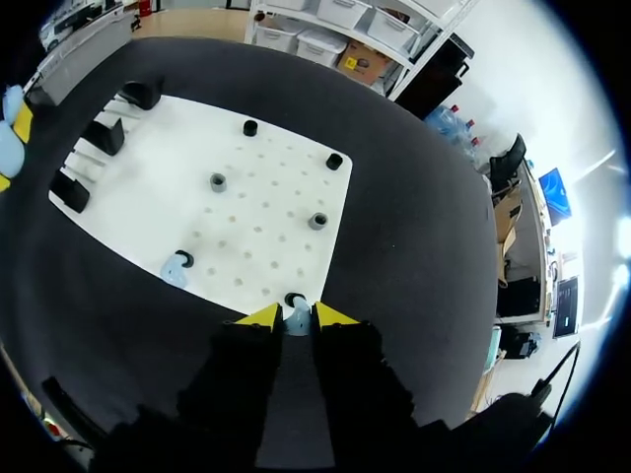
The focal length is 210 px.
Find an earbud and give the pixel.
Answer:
(297,311)

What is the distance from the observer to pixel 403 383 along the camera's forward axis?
14.8 centimetres

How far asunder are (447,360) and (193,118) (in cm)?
38.0

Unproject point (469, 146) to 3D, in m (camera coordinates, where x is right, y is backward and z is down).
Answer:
(1.275, -1.119, -0.641)

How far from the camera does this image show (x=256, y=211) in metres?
0.151

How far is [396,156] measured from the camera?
8.84 inches

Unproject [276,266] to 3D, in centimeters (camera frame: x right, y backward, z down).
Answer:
(-1.9, -14.5, 2.6)

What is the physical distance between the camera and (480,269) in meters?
0.226

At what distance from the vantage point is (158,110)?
0.146 m

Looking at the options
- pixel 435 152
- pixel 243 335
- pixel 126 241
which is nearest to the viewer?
pixel 243 335

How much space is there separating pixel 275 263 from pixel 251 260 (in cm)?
1.7

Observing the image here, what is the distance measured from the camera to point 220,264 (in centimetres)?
13.4

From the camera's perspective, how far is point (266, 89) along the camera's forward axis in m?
0.199

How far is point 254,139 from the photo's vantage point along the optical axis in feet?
0.548

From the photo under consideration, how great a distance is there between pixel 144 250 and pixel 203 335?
7.5cm

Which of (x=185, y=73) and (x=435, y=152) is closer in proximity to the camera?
(x=185, y=73)

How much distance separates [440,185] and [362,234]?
0.531ft

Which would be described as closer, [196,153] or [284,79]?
[196,153]
